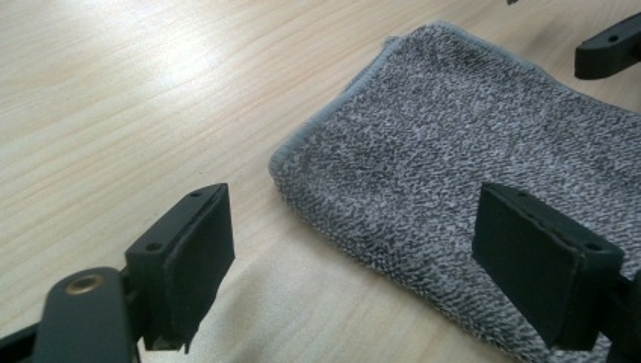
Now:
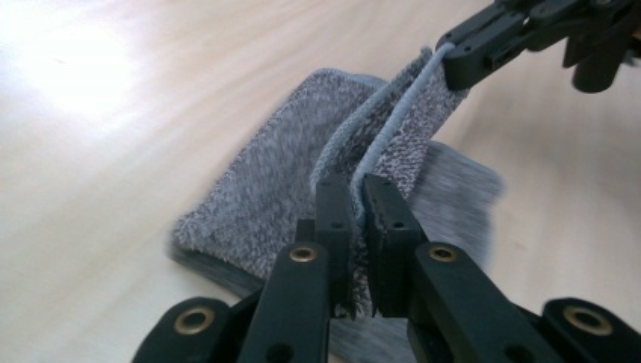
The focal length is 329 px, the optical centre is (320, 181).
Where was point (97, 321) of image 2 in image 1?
[244, 155]
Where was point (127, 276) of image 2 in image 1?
[267, 126]
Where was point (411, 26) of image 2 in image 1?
out of view
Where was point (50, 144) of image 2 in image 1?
[199, 26]
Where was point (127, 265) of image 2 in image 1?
[267, 118]
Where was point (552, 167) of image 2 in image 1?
out of view
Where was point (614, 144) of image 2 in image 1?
out of view
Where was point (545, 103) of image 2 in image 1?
out of view
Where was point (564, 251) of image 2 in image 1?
out of view
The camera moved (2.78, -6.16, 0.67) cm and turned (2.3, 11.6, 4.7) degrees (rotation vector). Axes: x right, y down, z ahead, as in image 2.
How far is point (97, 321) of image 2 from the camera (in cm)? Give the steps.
In image 1: (244, 155)
Lens distortion: small
Corrected for the turn = (244, 155) rotated by (-2.3, -11.6, -4.7) degrees = (168, 177)
Disparity in y = 177 - 321 = -144 px
Pixels from centre = 177 - 181 = -4 px
Depth = (focal length * move down - pixels from centre * move ahead) / disparity = (329 * (-6.16) - (-4) * 0.67) / (-144) = (-2026.64 - (-2.68)) / (-144) = -2023.96 / (-144) = 14.1 cm
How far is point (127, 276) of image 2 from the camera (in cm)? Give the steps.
In image 1: (267, 126)
Lens distortion: small
Corrected for the turn = (267, 126) rotated by (-2.3, -11.6, -4.7) degrees = (192, 144)
Disparity in y = 144 - 276 = -132 px
Pixels from centre = 144 - 181 = -37 px
Depth = (focal length * move down - pixels from centre * move ahead) / disparity = (329 * (-6.16) - (-37) * 0.67) / (-132) = (-2026.64 - (-24.79)) / (-132) = -2001.85 / (-132) = 15.2 cm
